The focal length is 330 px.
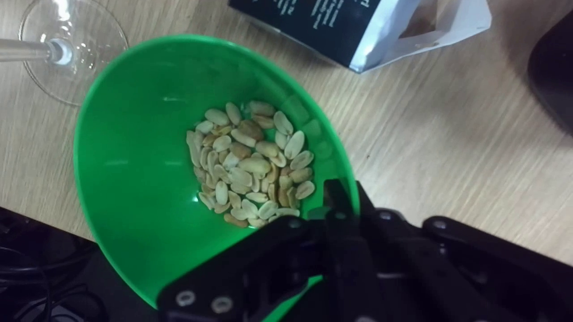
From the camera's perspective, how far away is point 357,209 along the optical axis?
139mm

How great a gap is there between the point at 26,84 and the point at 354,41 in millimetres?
241

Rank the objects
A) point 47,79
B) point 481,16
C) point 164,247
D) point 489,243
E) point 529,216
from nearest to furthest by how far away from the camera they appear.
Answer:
point 489,243
point 481,16
point 164,247
point 47,79
point 529,216

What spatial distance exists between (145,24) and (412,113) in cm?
20.2

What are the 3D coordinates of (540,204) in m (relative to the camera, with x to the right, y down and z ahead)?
(0.204, 0.034, 0.266)

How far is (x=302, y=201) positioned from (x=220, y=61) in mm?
107

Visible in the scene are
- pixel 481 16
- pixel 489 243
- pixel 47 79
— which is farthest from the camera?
pixel 47 79

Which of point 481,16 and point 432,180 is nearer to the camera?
point 481,16

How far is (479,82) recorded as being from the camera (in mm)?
237

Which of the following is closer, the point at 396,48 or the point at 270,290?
the point at 270,290

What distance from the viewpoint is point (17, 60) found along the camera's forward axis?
0.729 feet

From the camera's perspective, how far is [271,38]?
23.0cm

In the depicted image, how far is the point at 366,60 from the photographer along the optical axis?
0.17 m

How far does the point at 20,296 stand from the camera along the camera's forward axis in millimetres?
327

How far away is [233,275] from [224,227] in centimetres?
15.4

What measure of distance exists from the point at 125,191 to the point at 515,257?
0.20 meters

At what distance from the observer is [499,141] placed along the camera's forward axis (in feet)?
0.82

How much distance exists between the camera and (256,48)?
233 millimetres

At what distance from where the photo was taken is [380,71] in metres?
0.23

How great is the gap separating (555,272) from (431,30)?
179mm

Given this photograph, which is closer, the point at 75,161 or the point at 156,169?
the point at 75,161

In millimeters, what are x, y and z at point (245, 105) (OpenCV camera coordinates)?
(-28, -38, 217)

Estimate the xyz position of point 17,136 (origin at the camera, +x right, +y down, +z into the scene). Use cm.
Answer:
(-21.2, -2.0, 25.7)
